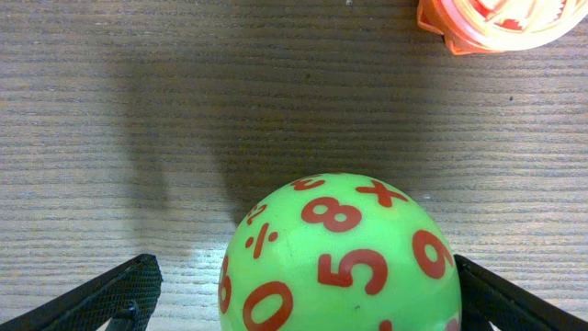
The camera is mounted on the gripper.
Does aligning the hand with the bright green ball involve moving right? Return JSON.
=> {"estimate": true}
Work out whether, in its camera frame, the gripper shifts up or down to point straight at the orange toy. Return JSON.
=> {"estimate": "up"}
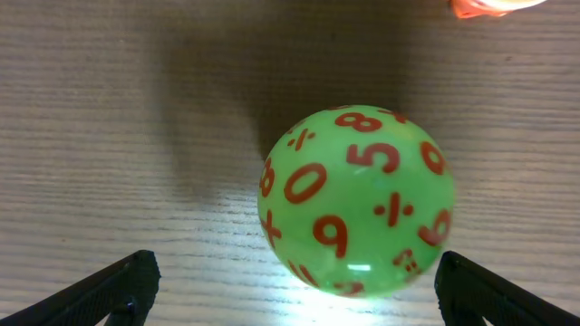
Does aligning the hand with the green ball involve moving right? Return JSON.
=> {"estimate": true}
Work out whether, in its camera frame, the gripper shifts up or down to point straight at the green ball. Return JSON.
=> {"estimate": "up"}
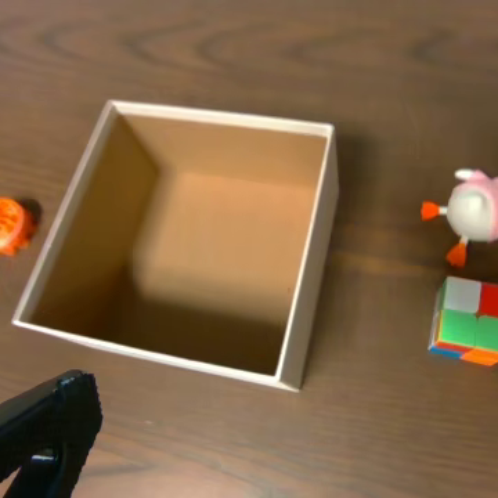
Does aligning the hand with the container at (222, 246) involve moving right? Return JSON.
=> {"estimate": false}
